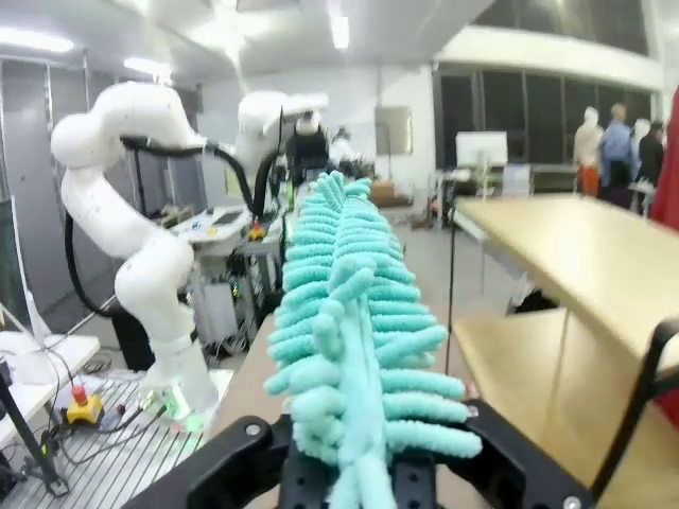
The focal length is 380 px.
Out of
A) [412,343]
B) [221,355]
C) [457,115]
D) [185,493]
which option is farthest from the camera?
[457,115]

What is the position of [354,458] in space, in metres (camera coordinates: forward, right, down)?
(0.083, 0.003, 0.046)

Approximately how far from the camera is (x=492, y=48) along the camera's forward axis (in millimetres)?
5057

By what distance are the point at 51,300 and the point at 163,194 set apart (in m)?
2.415

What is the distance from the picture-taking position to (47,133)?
2479 mm

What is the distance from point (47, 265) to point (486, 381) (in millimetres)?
3589

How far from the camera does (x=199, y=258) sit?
2.447m

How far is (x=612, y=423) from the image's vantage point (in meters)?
0.295

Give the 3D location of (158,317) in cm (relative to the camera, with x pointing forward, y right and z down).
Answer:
(72.0, -37.5, 10.8)

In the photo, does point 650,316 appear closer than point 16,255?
Yes

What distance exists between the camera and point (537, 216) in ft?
1.203

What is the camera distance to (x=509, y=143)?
5740 millimetres

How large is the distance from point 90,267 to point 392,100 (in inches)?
198.82

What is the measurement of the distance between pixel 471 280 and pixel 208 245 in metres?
2.284

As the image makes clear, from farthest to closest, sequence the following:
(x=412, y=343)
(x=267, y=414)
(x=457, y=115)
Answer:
(x=457, y=115), (x=267, y=414), (x=412, y=343)

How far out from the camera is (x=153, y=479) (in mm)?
615

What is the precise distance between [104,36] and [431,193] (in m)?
5.008

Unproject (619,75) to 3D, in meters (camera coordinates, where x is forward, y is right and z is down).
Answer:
(4.545, 4.623, -3.146)

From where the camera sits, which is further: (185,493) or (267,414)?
(267,414)

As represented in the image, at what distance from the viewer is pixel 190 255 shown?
813mm

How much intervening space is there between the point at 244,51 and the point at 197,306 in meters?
3.538

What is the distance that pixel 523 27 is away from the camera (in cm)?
469.1

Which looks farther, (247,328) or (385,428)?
(247,328)
